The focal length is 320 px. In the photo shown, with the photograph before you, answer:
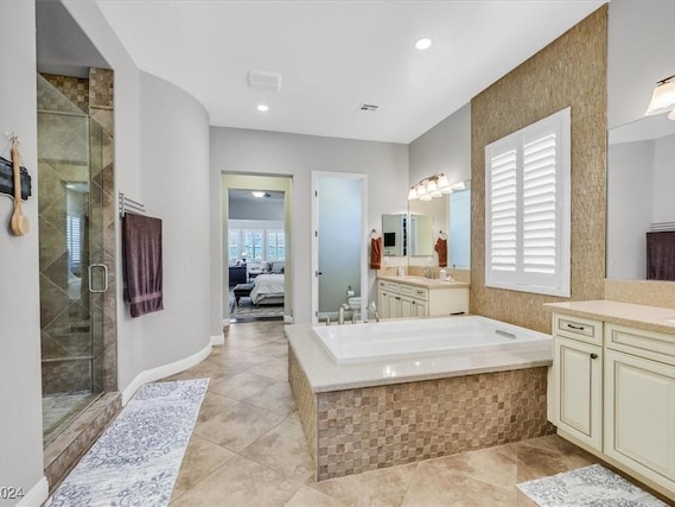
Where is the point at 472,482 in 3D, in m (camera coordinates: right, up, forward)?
(0.70, -1.19, 1.67)

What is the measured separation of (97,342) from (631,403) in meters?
3.35

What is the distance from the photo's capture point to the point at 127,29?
235 cm

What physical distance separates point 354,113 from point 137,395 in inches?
140

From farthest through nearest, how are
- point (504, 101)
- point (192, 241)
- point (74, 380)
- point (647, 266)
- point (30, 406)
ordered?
point (192, 241), point (504, 101), point (74, 380), point (647, 266), point (30, 406)

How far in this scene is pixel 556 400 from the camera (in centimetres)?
194

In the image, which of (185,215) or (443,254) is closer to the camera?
(185,215)

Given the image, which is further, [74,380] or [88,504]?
[74,380]

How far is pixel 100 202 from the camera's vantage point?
2.43 m

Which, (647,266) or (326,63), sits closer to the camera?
(647,266)

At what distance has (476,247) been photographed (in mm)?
3405

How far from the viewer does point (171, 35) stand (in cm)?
240

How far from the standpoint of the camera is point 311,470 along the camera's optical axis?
5.75 ft

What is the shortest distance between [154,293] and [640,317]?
3.39m

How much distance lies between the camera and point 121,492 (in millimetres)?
1607

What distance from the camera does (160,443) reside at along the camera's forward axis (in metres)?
2.01

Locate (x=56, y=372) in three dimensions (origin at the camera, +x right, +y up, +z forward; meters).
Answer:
(-2.04, -0.86, 2.32)

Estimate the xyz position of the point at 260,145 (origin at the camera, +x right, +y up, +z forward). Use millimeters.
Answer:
(-1027, 1434, 4268)

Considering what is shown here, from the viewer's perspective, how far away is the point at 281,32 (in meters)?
2.36

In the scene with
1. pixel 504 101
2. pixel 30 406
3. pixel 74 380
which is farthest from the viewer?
pixel 504 101

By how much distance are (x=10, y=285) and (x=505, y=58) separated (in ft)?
11.6

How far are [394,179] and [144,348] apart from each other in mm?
3795

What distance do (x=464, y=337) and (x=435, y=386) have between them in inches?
52.5
